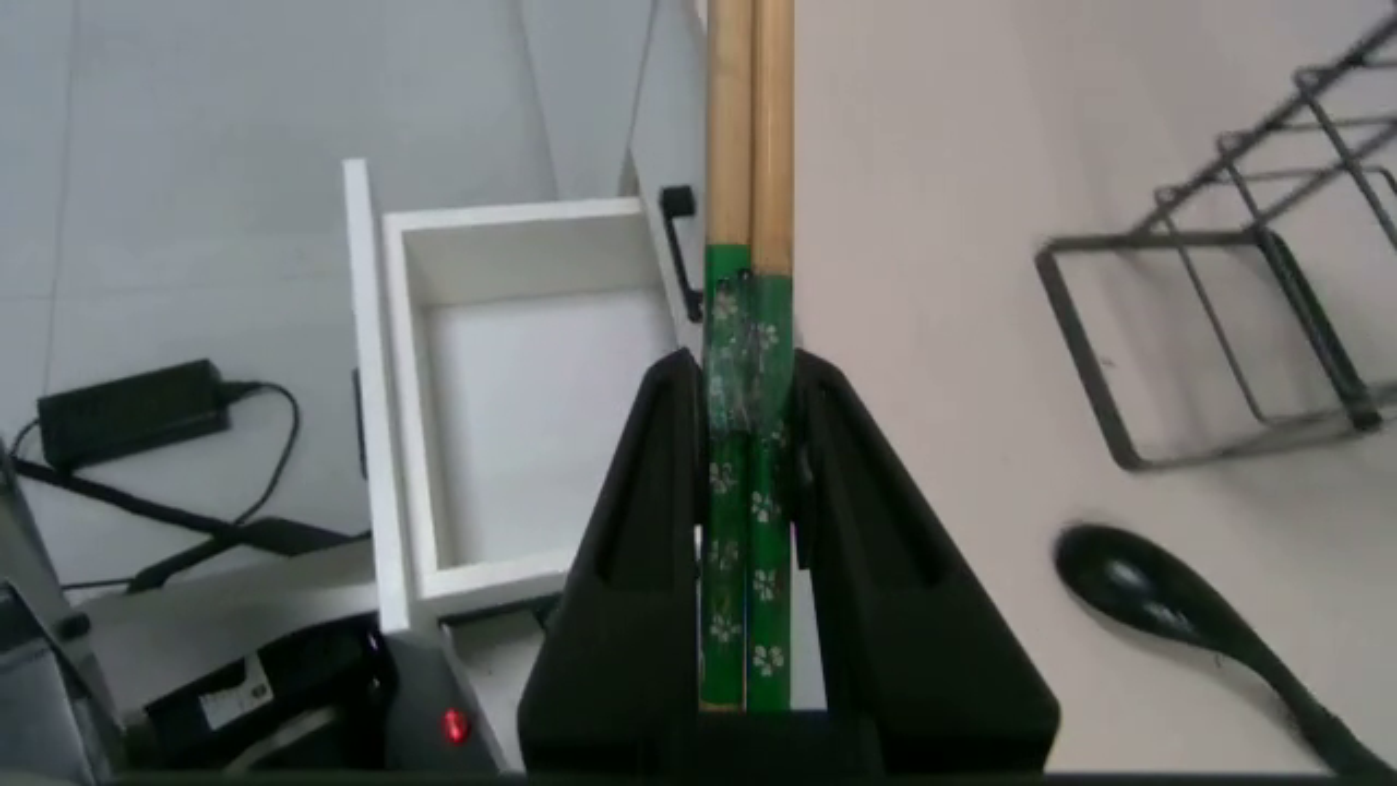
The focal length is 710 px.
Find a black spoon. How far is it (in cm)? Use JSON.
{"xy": [1155, 590], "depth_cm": 28.1}
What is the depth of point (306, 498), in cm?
97.3
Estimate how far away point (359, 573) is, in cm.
74.4
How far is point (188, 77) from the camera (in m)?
1.175
